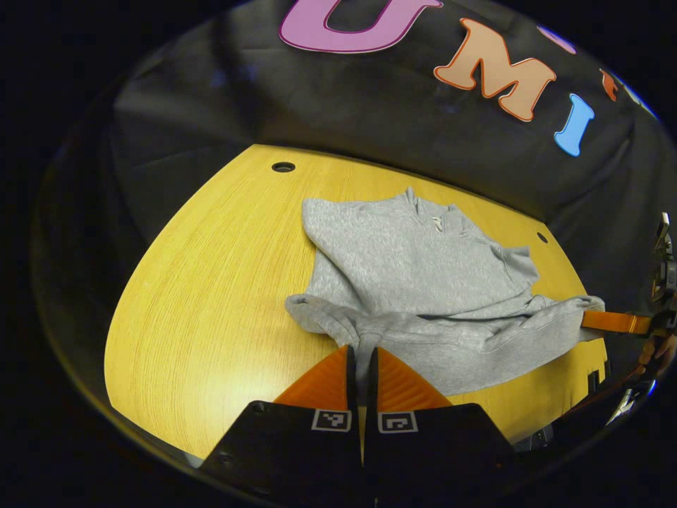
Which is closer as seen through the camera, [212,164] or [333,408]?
[333,408]

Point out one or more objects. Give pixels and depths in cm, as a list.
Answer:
- grey sweatshirt [419,283]: 28.2 cm
- yellow wooden table [211,296]: 24.6 cm

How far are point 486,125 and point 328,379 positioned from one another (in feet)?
1.902

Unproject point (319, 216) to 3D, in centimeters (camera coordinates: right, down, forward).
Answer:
(-3.0, -6.4, 33.2)

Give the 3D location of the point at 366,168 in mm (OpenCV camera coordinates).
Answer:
(66, -250, 537)

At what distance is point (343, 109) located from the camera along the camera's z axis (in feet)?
1.262

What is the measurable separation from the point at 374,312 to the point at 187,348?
22.4 cm

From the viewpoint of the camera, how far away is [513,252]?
336mm

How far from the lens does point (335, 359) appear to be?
118 millimetres

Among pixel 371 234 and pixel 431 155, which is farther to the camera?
pixel 431 155

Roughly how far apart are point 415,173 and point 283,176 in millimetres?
361

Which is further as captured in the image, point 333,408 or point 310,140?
point 310,140

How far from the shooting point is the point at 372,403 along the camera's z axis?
7.8 cm

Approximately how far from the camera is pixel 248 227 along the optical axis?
0.337m

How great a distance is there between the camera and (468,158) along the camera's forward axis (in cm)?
44.3

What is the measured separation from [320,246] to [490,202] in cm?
59.7

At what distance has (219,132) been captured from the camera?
0.422 metres

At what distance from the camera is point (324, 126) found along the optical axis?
42.8 cm
